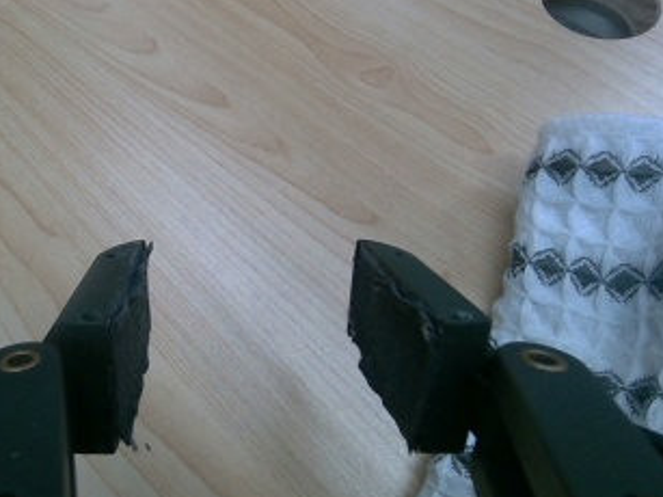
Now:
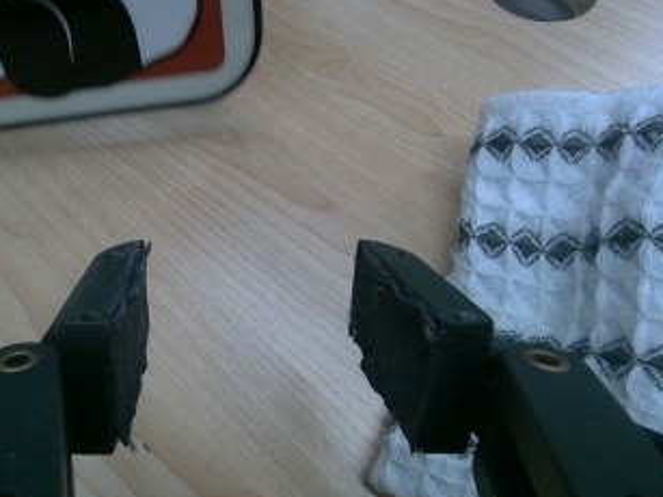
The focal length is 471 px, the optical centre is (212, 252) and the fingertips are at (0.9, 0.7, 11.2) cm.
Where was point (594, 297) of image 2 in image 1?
out of view
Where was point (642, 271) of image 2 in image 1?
out of view
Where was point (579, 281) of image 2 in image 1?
[644, 316]
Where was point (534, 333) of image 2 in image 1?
[591, 367]
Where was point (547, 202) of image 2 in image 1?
[610, 230]
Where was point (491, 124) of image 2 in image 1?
[552, 146]
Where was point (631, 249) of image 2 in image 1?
out of view
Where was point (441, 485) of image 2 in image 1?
out of view
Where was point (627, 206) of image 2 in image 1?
out of view
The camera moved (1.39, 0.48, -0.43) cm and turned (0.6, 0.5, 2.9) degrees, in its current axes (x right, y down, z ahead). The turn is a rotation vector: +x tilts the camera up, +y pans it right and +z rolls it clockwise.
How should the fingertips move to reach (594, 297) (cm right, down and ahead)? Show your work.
Same point in image 1: out of view, so can't triangulate
Estimated depth ≈ 13.4 cm
Right of the camera = (x − centre x) × depth ÷ focal length = (594 − 212) × 13.4 ÷ 471 = 10.9 cm
Down from the camera = (y − centre y) × depth ÷ focal length = (297 − 252) × 13.4 ÷ 471 = 1.3 cm
Offset = (right, down, depth) − fingertips = (10.9, 1.3, 13.4) − (0.9, 0.7, 11.2) = (10.0, 0.6, 2.2) cm
Between the fingers? no
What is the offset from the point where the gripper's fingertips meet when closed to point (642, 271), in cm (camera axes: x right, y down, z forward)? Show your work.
Same point in image 1: out of view, so can't triangulate
Estimated depth ≈ 12.4 cm
Right of the camera = (x − centre x) × depth ÷ focal length = (642 − 212) × 12.4 ÷ 471 = 11.3 cm
Down from the camera = (y − centre y) × depth ÷ focal length = (271 − 252) × 12.4 ÷ 471 = 0.5 cm
Offset = (right, down, depth) − fingertips = (11.3, 0.5, 12.4) − (0.9, 0.7, 11.2) = (10.4, -0.2, 1.2) cm
Between the fingers? no
